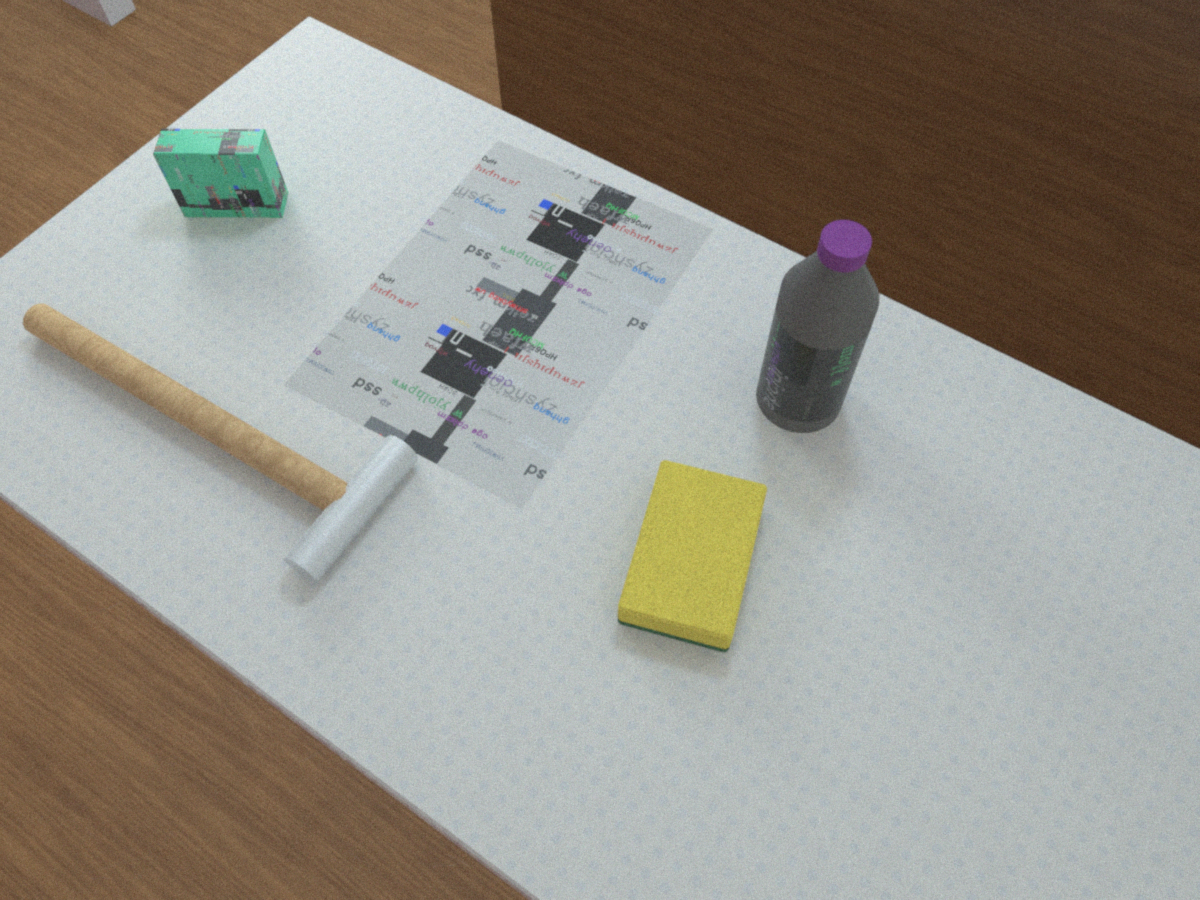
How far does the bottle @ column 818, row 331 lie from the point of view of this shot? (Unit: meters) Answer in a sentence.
Seen from the camera, the bottle @ column 818, row 331 lies at a depth of 0.636 metres.
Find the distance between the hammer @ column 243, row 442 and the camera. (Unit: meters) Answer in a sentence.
In this image, the depth of the hammer @ column 243, row 442 is roughly 0.706 metres.
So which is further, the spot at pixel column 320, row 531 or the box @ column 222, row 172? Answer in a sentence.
Depth comparison of the spot at pixel column 320, row 531 and the box @ column 222, row 172: the farther is the box @ column 222, row 172.
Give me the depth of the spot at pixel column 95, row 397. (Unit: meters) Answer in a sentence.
Looking through the camera, the spot at pixel column 95, row 397 is about 0.755 metres away.
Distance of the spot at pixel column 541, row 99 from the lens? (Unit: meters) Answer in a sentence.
From the viewpoint of this photo, the spot at pixel column 541, row 99 is 1.307 metres away.
